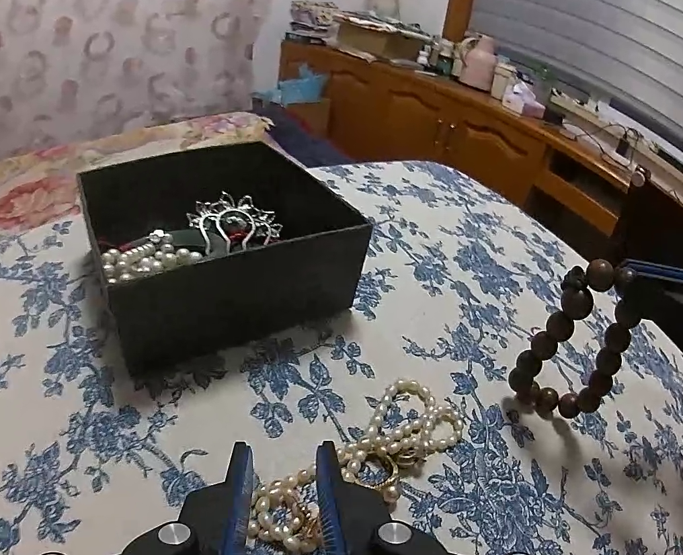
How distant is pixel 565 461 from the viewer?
18.0cm

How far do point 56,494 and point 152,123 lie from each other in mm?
2106

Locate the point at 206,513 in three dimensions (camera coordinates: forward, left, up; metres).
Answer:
(0.076, 0.029, -0.051)

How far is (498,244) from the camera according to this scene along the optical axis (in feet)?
1.154

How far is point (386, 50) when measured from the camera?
1.586 m

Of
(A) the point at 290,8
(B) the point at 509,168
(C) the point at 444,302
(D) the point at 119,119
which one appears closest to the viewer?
(C) the point at 444,302

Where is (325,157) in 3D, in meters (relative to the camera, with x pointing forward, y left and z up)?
(1.177, 0.041, 0.352)

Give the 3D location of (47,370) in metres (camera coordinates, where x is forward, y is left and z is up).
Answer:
(0.162, 0.144, -0.041)

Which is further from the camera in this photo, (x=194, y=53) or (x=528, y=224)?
(x=194, y=53)

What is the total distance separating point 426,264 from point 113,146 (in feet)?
3.761

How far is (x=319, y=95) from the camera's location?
186.7cm

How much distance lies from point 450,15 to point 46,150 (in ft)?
5.940

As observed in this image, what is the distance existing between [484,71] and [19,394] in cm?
179.4

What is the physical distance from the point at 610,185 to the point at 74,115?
2171 millimetres

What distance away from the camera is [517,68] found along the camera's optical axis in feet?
5.156

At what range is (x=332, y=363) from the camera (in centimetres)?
20.4

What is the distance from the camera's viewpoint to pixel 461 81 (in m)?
1.587

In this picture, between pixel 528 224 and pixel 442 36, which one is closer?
pixel 528 224

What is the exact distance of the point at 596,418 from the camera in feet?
0.685

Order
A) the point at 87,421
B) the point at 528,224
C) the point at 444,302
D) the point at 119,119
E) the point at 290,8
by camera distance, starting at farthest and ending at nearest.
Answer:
the point at 290,8 → the point at 119,119 → the point at 528,224 → the point at 444,302 → the point at 87,421

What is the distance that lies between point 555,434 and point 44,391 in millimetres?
265

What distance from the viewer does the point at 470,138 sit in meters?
1.402

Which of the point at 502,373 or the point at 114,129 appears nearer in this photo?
the point at 502,373
